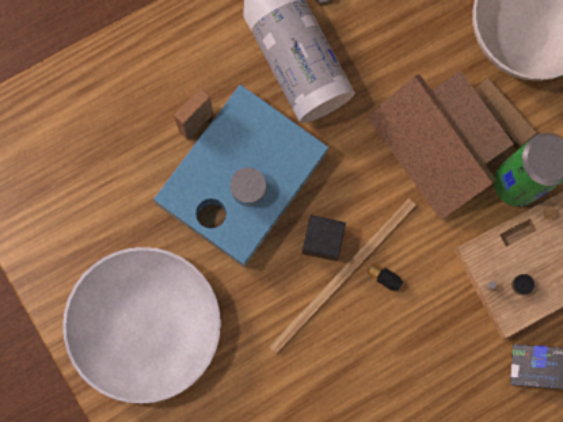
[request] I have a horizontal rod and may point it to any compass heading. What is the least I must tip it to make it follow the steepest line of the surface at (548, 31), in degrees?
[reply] 7
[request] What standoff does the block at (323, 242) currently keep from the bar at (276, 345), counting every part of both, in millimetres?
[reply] 10
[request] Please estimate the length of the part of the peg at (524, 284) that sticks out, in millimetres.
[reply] 11
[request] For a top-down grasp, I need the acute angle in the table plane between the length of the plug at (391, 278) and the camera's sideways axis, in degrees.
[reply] 33
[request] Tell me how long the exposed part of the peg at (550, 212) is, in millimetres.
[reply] 7
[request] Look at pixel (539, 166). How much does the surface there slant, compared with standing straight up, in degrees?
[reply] 89
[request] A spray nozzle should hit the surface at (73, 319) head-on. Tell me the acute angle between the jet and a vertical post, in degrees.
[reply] 55
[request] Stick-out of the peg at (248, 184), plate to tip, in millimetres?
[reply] 26
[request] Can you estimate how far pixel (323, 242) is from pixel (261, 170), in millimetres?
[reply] 99
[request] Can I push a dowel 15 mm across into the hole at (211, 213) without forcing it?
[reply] Yes.
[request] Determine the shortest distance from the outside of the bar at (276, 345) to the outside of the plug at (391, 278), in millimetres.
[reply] 9
